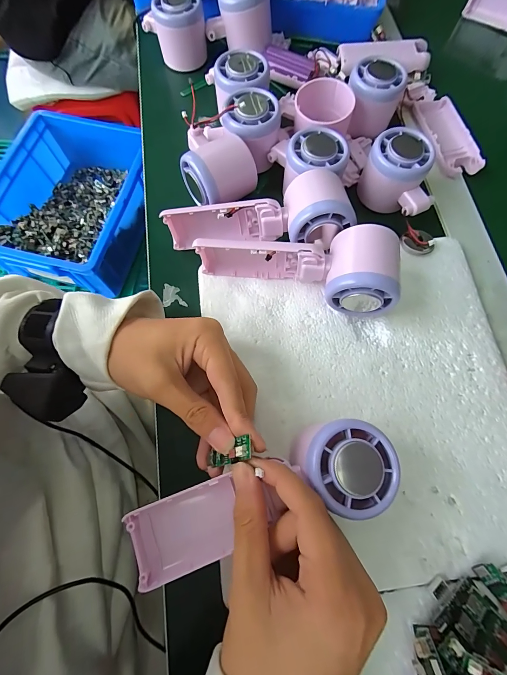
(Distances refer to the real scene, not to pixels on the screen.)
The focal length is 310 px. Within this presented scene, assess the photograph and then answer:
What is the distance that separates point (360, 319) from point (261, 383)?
0.352 feet

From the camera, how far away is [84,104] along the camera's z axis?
2.581 ft

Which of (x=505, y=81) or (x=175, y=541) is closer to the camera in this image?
(x=175, y=541)

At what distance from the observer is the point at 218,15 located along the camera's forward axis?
0.365 m

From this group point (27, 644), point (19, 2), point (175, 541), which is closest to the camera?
point (175, 541)

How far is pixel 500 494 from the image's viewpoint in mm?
232

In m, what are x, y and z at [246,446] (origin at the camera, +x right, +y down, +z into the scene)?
(-0.004, 0.066, 0.189)

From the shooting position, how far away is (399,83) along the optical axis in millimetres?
308

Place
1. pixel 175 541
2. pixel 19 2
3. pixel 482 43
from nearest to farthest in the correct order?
1. pixel 175 541
2. pixel 482 43
3. pixel 19 2

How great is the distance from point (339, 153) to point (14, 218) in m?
0.665

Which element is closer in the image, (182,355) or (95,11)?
(182,355)

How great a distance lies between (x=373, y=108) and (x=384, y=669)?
465 mm

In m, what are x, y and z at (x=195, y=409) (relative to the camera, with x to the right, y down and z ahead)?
(-0.037, 0.047, 0.204)

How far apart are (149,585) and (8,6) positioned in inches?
38.77

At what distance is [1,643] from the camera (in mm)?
235

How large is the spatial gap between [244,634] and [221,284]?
0.237 m

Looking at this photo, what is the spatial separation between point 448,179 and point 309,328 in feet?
0.775

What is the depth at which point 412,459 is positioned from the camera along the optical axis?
0.788ft

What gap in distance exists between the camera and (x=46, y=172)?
2.269 ft

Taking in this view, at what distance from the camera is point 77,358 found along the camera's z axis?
231 millimetres

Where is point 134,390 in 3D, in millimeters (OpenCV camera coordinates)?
(-82, 36, 215)

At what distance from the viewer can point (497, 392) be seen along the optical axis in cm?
25.5

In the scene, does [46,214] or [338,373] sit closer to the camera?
[338,373]
